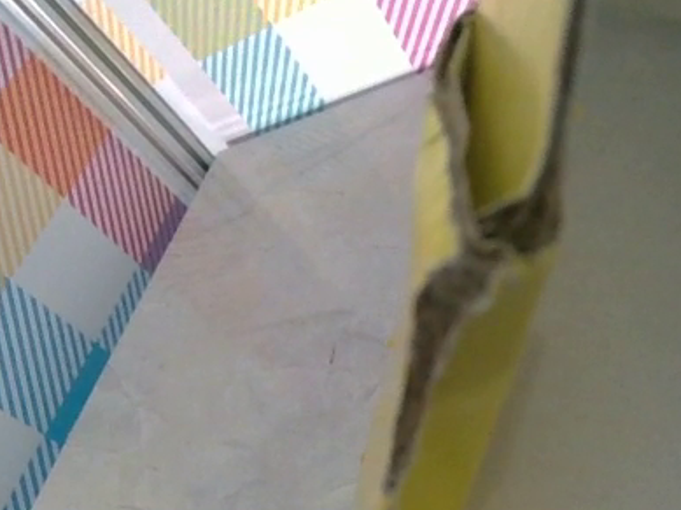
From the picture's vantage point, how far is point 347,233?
447mm

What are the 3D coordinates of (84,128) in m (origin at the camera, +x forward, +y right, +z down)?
(0.612, -0.221, -0.108)

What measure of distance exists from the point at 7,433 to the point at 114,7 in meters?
0.348

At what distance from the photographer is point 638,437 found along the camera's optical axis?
0.111 meters

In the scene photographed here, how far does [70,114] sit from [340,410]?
0.398m

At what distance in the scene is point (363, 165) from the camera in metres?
0.493

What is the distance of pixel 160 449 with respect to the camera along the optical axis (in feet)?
1.343

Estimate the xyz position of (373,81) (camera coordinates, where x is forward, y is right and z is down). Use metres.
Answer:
(0.564, 0.027, -0.138)

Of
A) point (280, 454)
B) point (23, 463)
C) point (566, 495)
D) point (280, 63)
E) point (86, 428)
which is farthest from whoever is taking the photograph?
point (280, 63)

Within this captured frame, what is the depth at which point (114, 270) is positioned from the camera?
0.607 m

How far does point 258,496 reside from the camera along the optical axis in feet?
1.109

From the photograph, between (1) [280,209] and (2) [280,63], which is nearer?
(1) [280,209]

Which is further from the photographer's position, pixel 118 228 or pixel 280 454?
pixel 118 228

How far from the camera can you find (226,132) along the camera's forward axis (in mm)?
656

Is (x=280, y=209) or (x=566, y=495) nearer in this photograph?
(x=566, y=495)

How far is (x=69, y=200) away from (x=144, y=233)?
76mm

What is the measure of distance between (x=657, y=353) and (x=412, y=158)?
36.3 cm

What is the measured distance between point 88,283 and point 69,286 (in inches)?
0.74

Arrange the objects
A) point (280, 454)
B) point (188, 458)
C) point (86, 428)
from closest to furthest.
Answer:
point (280, 454) < point (188, 458) < point (86, 428)

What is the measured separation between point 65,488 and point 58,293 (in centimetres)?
17.7

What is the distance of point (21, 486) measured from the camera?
50.3 centimetres

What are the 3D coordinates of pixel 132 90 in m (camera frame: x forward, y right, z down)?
(0.629, -0.184, -0.145)

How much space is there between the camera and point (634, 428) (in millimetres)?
111
